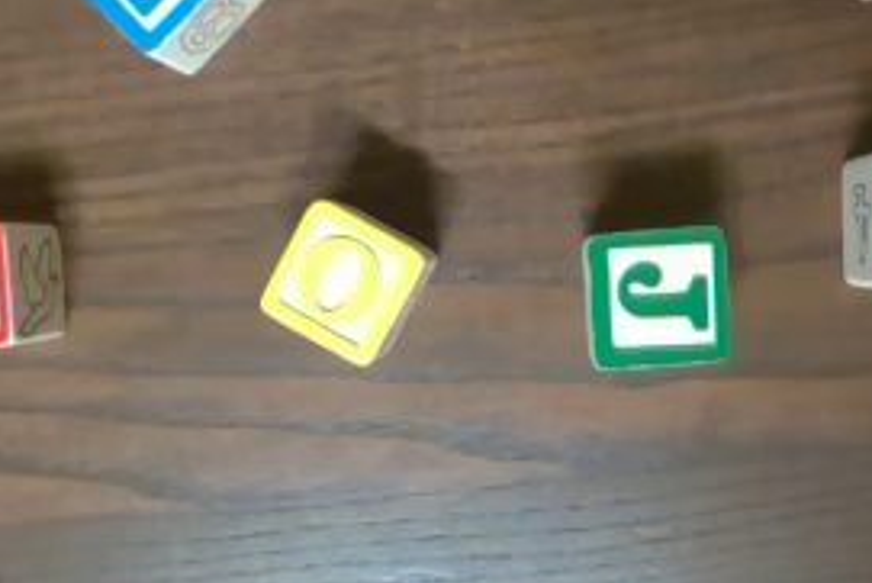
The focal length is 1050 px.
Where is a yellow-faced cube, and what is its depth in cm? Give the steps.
Location: (355, 268)
Edges: (316, 340), (378, 223)
Size in the image = sqrt((378 - 316)**2 + (340 - 223)**2) = 132 px
Physical size ~ 3.0 cm
Distance = focal length * physical size / size in the image = 1050 * 3.0 / 132 = 23.9 cm
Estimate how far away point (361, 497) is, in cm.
27.6
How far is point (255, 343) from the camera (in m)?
0.276
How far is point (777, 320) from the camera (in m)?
0.258
